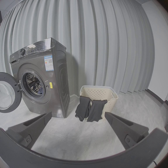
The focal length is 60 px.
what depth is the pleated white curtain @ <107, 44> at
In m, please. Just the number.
0.773
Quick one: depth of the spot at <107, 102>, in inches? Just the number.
20.3
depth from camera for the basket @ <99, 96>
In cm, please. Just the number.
77.3
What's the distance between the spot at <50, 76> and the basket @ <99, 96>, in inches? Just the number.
25.7
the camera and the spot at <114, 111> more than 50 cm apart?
yes
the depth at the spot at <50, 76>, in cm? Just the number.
39.0
